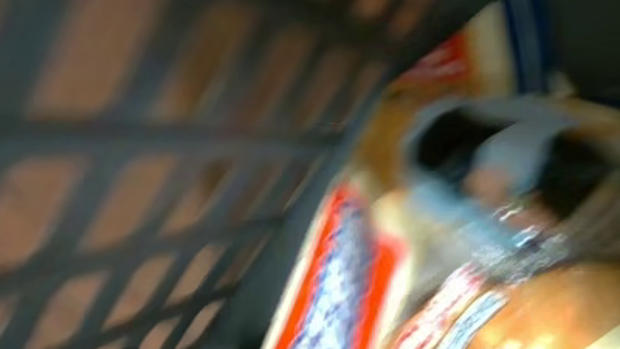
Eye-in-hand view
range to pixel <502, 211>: 9.9 cm
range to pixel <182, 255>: 15.2 cm
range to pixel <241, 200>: 15.5 cm
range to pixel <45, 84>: 8.3 cm
